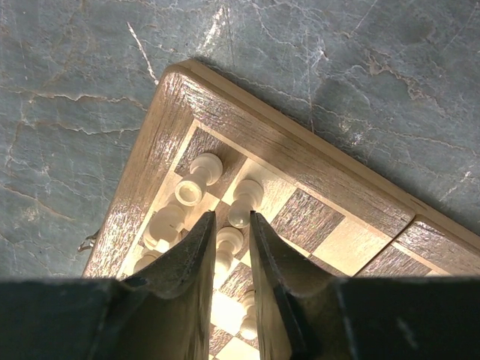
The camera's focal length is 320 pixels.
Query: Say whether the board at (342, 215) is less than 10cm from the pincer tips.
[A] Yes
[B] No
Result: [A] Yes
